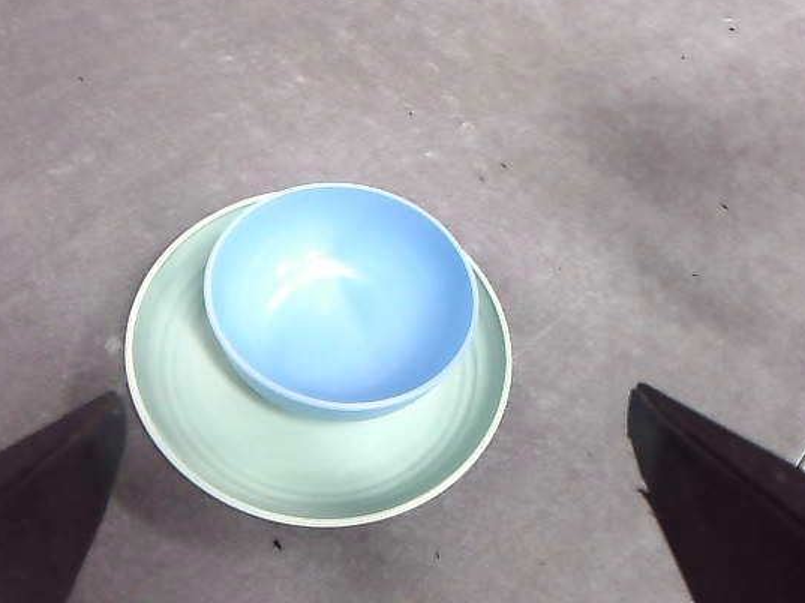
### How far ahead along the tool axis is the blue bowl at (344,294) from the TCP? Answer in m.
approximately 0.256 metres

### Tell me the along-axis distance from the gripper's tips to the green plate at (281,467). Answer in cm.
approximately 15.8 centimetres

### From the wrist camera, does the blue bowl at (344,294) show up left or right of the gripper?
left

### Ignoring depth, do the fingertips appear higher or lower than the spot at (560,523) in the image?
higher

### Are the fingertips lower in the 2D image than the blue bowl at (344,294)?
yes

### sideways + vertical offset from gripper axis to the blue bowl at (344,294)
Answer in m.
0.022 metres to the left, then 0.095 metres down

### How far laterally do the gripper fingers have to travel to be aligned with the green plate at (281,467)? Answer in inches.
1.9 inches to the left

